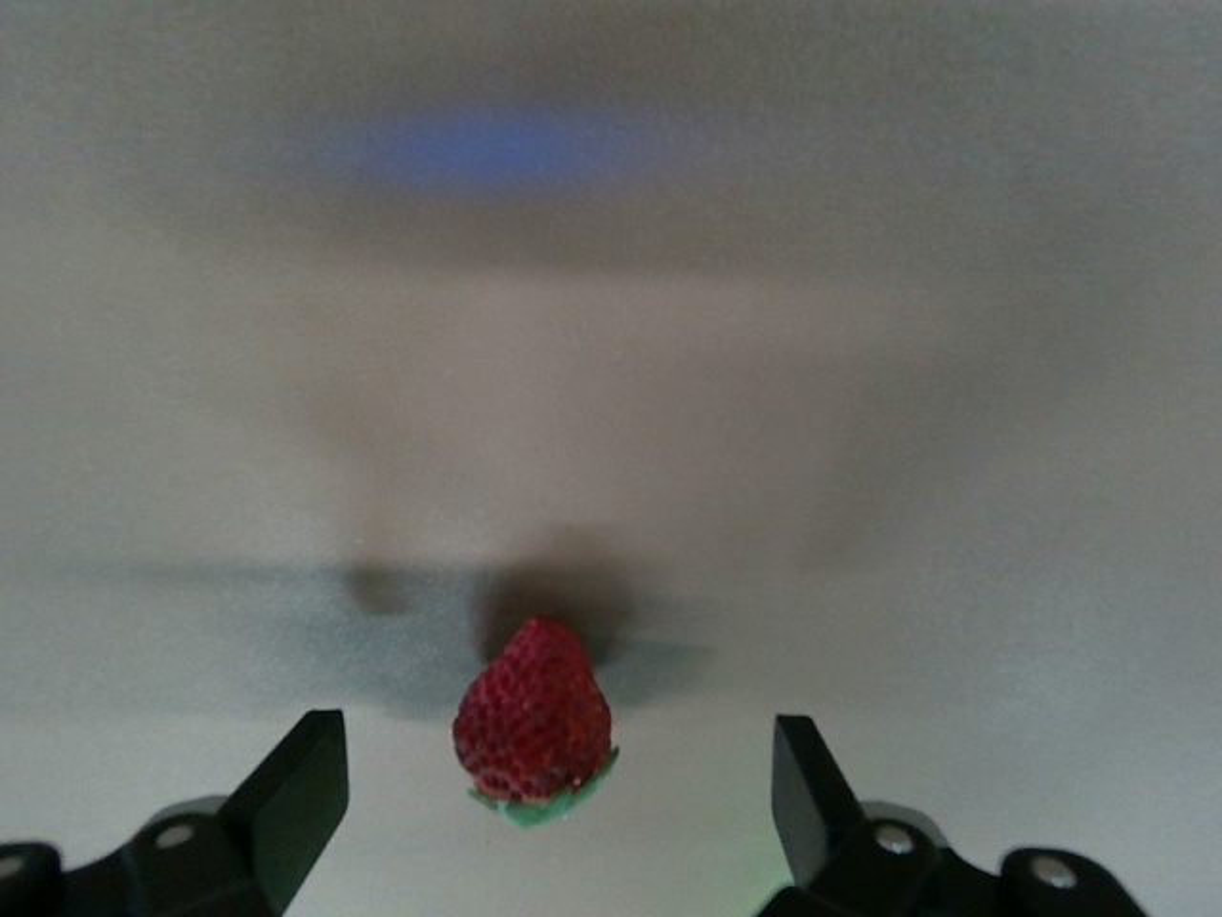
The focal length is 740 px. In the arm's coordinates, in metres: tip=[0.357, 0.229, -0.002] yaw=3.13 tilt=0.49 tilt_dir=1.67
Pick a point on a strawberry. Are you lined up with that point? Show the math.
Strawberry: at (531, 725)
Going straight down, the gripper lands at: (566, 716)
Gap right in the image ≈ -0.005 m
Gap up in the image ≈ 0.029 m
Image right, in the arm's axes = (cos(yaw), sin(yaw)) = (cos(3.13), sin(3.13)) = (-1.000, 0.012)
Image up, in the arm's axes = (-sin(yaw), cos(yaw)) = (-0.012, -1.000)
Move = gap right × image right + gap up × image up = -0.005 × (-1.000, 0.012) + 0.029 × (-0.012, -1.000) = (0.005, -0.029) m
Goal = tip + move = (0.357, 0.229) + (0.005, -0.029) = (0.362, 0.200) m
Distance to move = √(0.005² + (-0.029)²) = 0.029 m
Lined up (within 0.02 m)? 0.029 ≥ 0.02, so no
